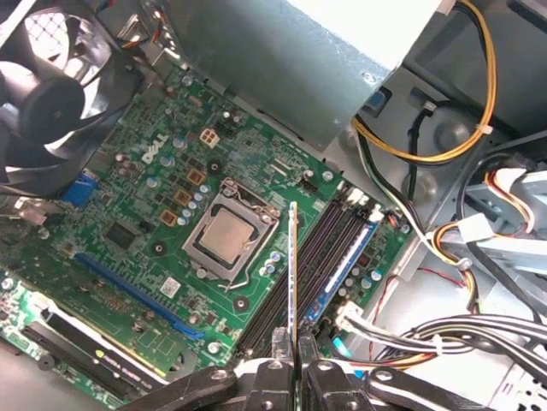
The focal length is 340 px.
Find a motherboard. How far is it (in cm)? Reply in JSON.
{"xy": [158, 256], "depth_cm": 25.8}
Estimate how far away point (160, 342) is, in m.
0.211
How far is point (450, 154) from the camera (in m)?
0.216
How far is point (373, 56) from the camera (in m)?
0.124
